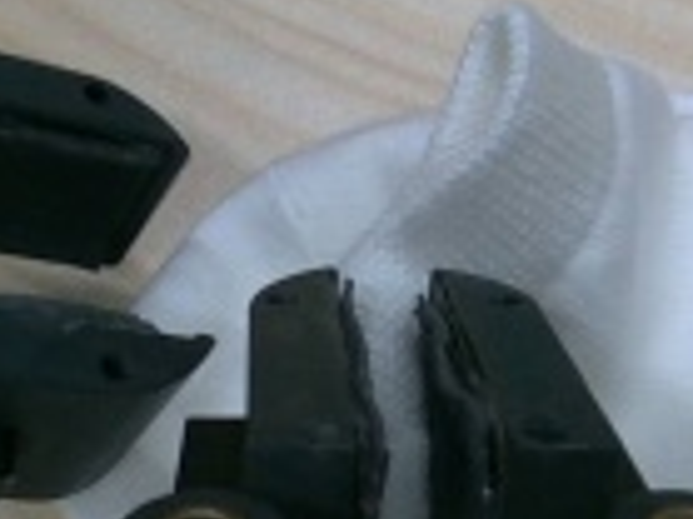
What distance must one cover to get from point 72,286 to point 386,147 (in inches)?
1.91

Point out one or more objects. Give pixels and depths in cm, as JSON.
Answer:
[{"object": "white sock", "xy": [630, 266], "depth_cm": 10.1}]

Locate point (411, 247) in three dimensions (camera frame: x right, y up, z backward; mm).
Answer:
(6, 1, -96)

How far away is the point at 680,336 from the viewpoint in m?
0.101

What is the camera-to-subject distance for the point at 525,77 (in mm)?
91

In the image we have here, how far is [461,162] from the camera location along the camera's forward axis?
3.66 inches

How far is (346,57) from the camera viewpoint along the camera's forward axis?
0.492ft

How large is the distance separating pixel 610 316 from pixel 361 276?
0.077ft

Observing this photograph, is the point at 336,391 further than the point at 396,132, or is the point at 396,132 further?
the point at 396,132

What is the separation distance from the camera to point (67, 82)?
11.8cm

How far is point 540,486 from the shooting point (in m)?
0.071

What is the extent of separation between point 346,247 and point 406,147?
15 millimetres

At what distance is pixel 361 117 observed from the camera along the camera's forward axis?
0.477ft

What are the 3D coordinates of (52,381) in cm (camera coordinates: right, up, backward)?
(-2.7, -1.1, -9.9)

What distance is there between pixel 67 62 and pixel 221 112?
0.027m

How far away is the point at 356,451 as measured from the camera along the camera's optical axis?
2.89 inches
